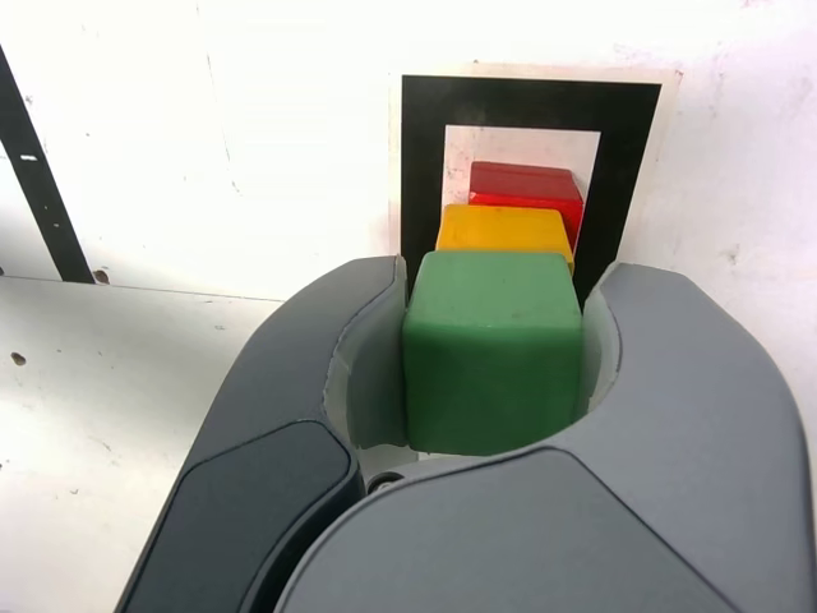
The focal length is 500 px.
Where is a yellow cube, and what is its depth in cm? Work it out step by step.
Position in the image: (469, 229)
Edges: (442, 220), (569, 242)
Size in pixels = sqrt((569 - 442)^2 + (242 - 220)^2) = 129 px
Real size: about 4.0 cm
Distance = focal length * real size / size in pixels = 500 * 4.0 / 129 = 15.5 cm
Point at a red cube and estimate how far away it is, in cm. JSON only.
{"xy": [498, 184], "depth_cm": 18.3}
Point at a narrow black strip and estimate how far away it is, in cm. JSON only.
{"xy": [69, 252], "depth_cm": 26.1}
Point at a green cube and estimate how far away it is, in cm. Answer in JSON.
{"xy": [492, 326], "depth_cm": 10.8}
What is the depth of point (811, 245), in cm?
20.8
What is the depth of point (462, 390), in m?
0.114
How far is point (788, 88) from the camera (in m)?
0.179
